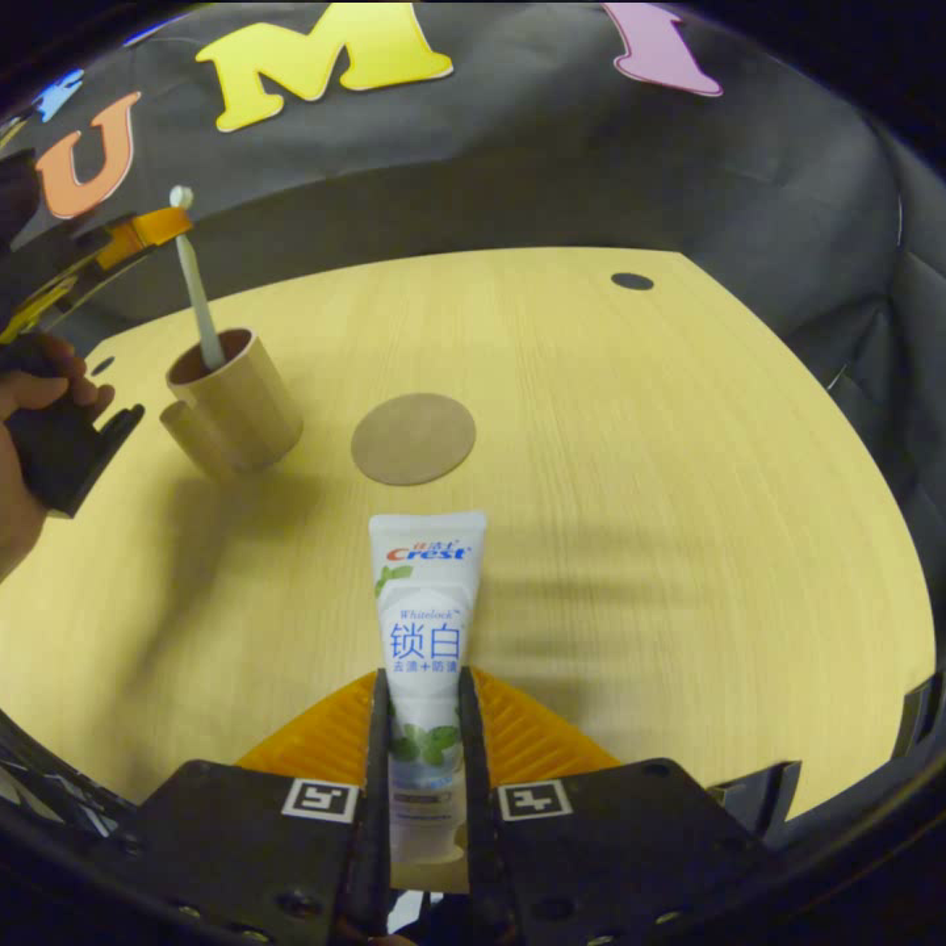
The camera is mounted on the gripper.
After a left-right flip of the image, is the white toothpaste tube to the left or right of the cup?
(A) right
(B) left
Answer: (B) left
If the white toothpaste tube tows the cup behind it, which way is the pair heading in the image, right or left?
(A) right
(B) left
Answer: (A) right
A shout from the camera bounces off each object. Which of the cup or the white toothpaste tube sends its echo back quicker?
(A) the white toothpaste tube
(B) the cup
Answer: (A) the white toothpaste tube
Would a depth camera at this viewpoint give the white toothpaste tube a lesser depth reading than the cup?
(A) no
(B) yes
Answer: (B) yes
